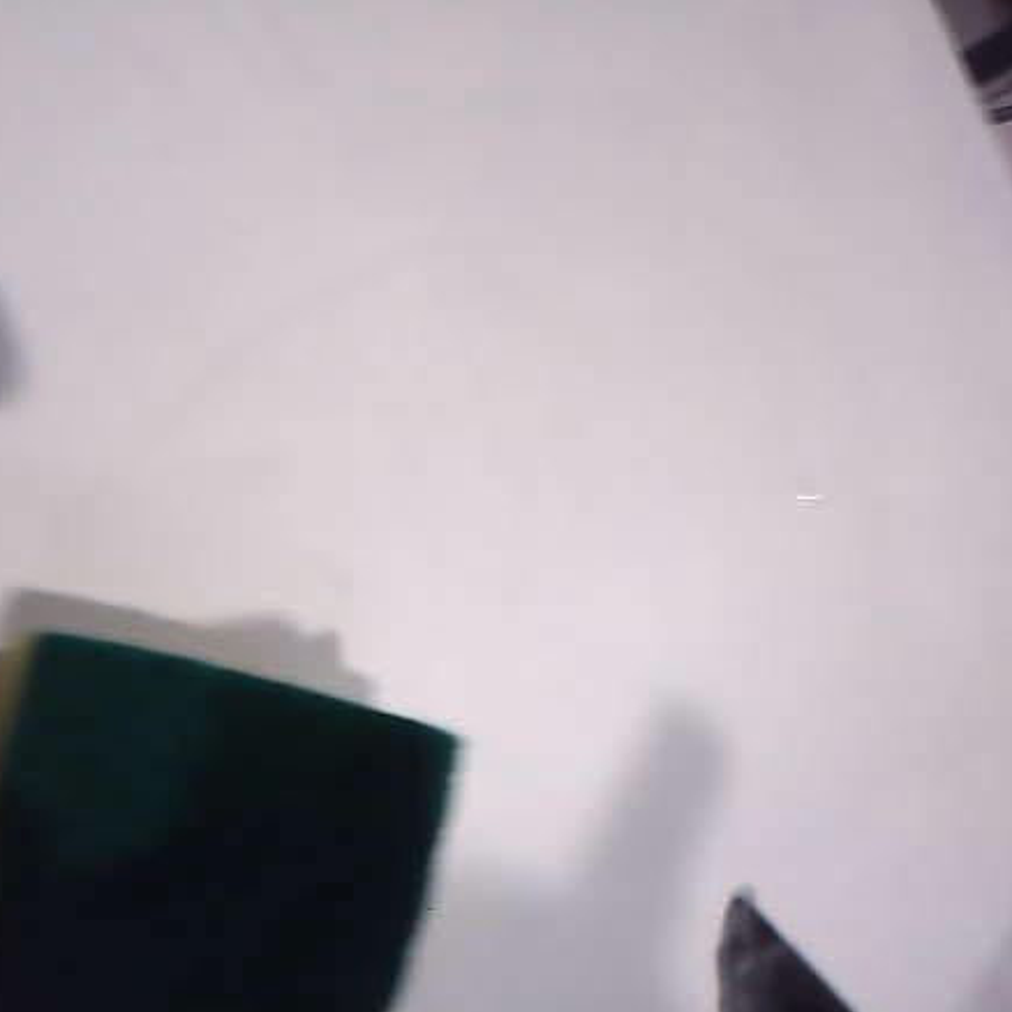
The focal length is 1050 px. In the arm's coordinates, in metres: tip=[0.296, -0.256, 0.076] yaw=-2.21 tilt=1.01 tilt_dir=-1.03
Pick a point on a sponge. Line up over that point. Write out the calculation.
Sponge: at (209, 862)
Where the gripper would land: (160, 934)
Error right in the image: about 0.005 m
Error up in the image: about 0.009 m
Image right, in the arm's axes = (cos(yaw), sin(yaw)) = (cos(-2.21), sin(-2.21)) = (-0.597, -0.803)
Image up, in the arm's axes = (-sin(yaw), cos(yaw)) = (0.803, -0.597)
Move = error right * image right + error up * image up = 0.005 * (-0.597, -0.803) + 0.009 * (0.803, -0.597) = (0.004, -0.009) m
Goal = tip + move = (0.296, -0.256) + (0.004, -0.009) = (0.300, -0.265) m
Distance to move = sqrt(0.004^2 + (-0.009)^2) = 0.010 m
Already lined up (within 0.02 m)? 0.010 < 0.02, so yes
